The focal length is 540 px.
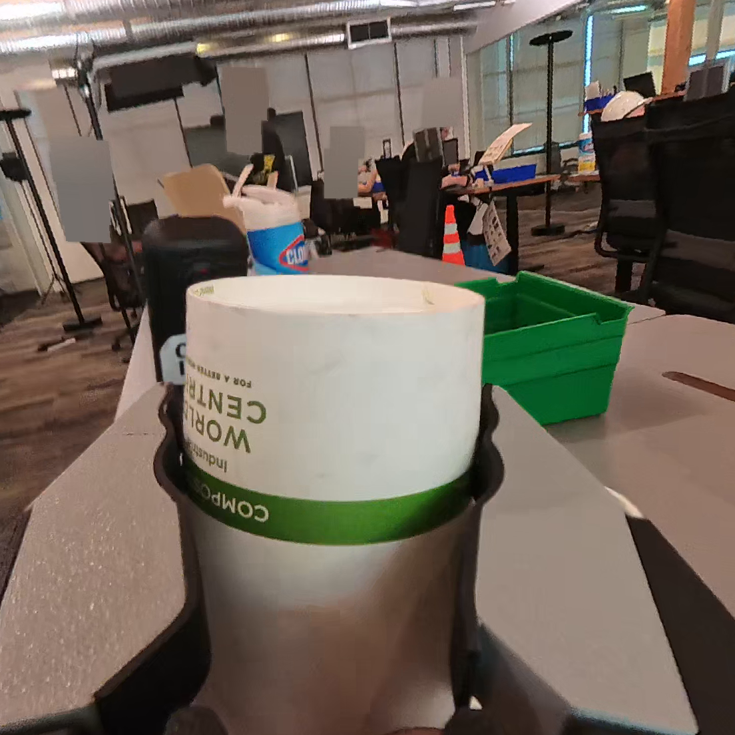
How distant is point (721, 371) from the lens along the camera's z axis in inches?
22.77

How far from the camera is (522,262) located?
5.208 m

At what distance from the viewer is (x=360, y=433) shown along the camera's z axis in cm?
9.1

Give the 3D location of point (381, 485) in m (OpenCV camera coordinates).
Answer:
(0.002, 0.022, 0.094)

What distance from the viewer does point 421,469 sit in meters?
0.097

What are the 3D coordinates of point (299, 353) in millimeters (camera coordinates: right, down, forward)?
(-12, -1, 88)

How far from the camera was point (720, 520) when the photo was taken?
0.356 metres

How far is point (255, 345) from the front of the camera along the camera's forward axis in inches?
3.53

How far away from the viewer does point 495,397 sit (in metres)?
0.125

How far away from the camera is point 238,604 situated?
0.098 m

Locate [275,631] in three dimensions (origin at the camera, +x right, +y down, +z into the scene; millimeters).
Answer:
(-18, 52, 97)

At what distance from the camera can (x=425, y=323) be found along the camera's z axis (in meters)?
0.092
